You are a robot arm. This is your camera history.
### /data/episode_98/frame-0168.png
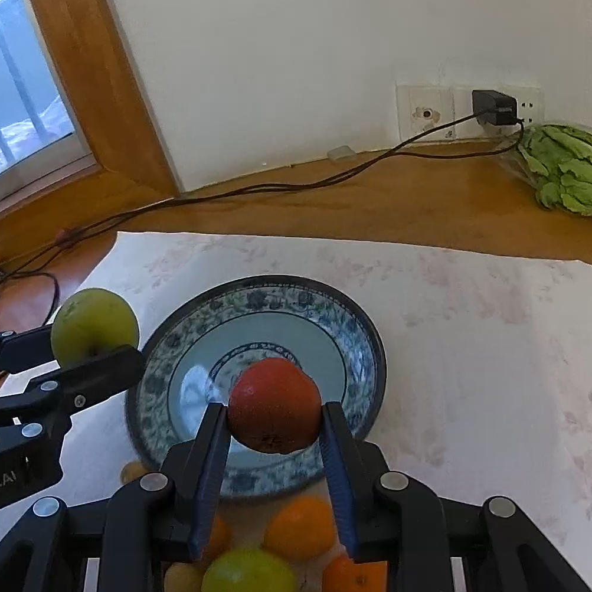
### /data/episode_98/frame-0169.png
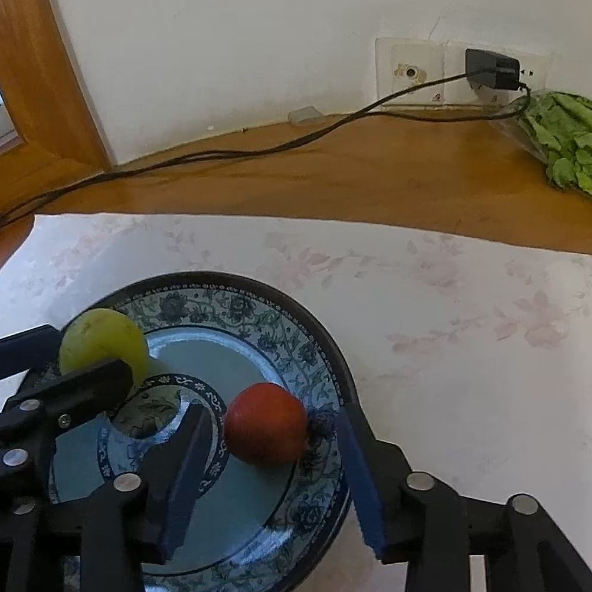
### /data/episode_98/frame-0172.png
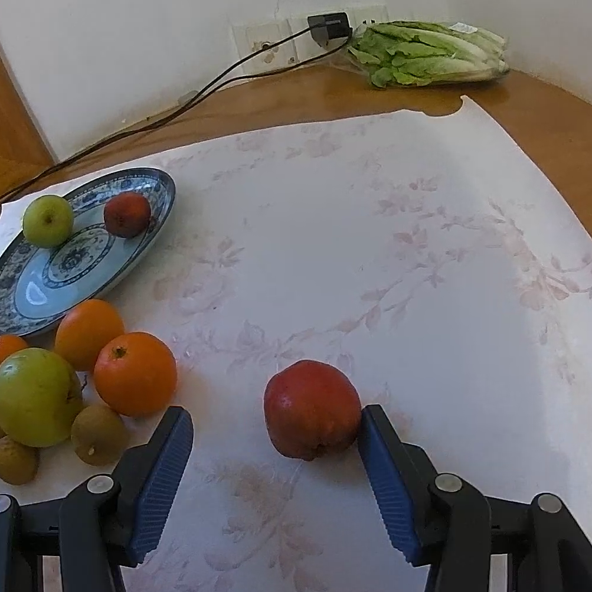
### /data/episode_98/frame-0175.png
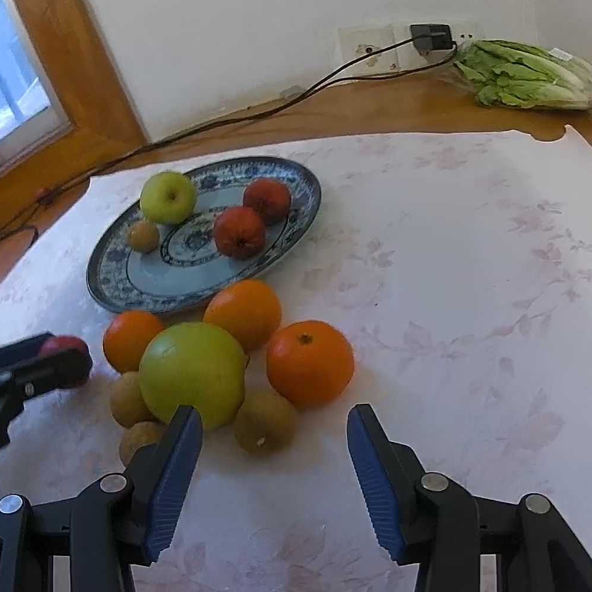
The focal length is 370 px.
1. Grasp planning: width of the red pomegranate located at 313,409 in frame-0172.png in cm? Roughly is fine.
3 cm
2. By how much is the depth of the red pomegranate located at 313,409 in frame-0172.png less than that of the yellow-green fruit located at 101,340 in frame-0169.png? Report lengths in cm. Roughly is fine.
4 cm
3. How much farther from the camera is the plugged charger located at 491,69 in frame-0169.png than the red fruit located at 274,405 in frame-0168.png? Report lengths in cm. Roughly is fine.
16 cm
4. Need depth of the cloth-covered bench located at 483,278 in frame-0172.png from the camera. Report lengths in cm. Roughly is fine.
15 cm
